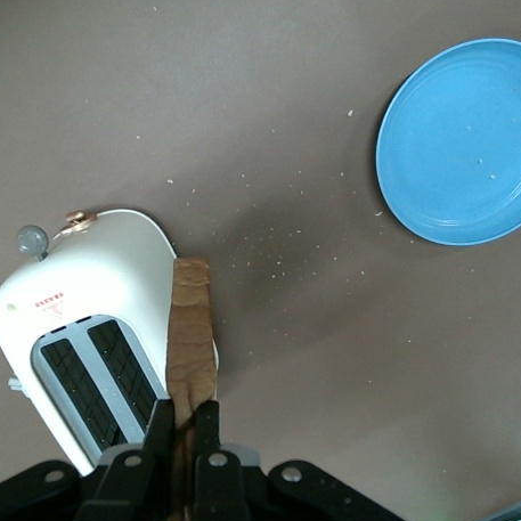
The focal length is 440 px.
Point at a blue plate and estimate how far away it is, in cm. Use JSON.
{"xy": [477, 138], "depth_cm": 44.9}
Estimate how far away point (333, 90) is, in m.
0.441
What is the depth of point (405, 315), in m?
0.512
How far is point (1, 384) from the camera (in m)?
0.534
